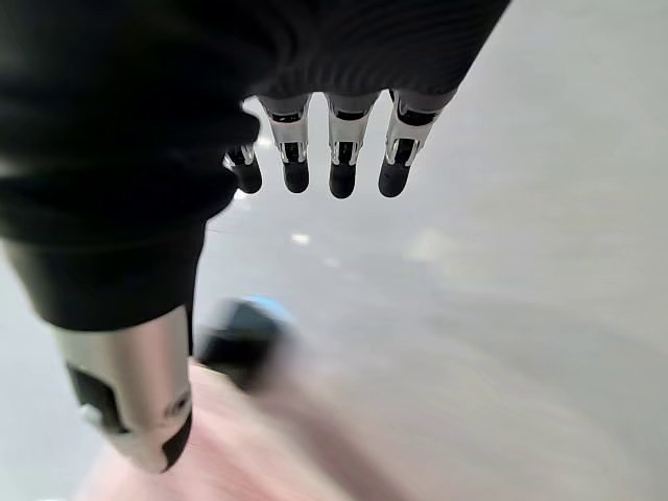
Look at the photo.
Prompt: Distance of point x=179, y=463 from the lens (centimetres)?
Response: 28.4 centimetres

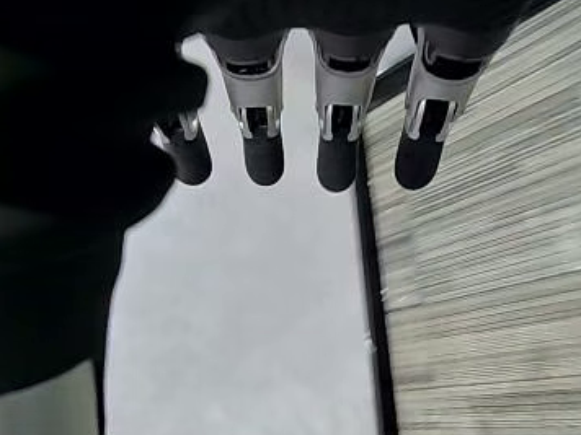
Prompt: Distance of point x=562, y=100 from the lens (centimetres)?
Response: 75.4 centimetres

